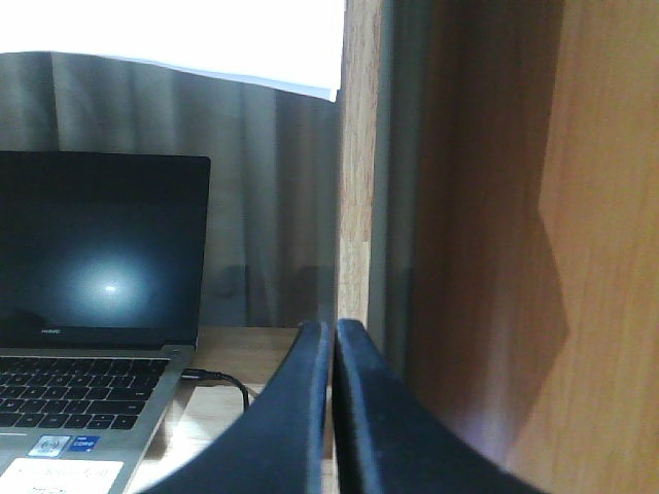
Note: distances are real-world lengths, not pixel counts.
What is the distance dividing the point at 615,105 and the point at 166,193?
44.7 cm

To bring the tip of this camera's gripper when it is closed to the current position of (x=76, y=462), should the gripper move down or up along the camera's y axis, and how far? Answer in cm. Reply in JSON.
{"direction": "down", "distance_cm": 13.9}

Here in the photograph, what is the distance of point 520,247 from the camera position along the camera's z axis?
1.334ft

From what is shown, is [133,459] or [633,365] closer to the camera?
[633,365]

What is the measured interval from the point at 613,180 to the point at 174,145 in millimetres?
493

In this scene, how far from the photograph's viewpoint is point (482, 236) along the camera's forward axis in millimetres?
475

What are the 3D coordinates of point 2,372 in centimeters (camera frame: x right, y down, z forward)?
(-31.0, 13.4, 48.6)

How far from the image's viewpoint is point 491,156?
0.454 meters

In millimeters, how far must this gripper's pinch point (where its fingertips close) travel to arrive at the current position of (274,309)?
595

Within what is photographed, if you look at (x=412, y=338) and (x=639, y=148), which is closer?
(x=639, y=148)

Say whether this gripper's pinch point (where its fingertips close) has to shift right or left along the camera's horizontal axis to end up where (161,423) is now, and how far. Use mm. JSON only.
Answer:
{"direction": "left", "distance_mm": 143}

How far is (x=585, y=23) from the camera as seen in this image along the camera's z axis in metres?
0.326

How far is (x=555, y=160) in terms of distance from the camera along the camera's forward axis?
352 millimetres

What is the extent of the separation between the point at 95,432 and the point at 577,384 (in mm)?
359

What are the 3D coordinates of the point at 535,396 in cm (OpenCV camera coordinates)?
(15.4, 12.5, 38.6)

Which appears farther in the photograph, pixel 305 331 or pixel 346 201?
pixel 346 201

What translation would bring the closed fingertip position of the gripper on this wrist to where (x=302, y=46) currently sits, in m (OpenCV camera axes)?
(-0.016, -0.135, 0.171)

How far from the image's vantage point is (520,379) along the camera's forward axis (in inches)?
16.04

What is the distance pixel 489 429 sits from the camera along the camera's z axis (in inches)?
18.54

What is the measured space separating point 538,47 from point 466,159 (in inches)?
6.43

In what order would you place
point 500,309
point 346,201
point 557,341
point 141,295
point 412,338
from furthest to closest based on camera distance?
point 412,338, point 141,295, point 500,309, point 557,341, point 346,201

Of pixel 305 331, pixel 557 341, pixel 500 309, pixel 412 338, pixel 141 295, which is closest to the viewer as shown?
pixel 305 331

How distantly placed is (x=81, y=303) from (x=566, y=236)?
18.69 inches

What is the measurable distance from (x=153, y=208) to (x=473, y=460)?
1.806 ft

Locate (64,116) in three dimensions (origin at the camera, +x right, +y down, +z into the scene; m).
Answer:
(-0.327, -0.141, 0.632)

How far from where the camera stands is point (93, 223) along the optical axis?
1.847ft

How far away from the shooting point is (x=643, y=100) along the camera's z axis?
11.01 inches
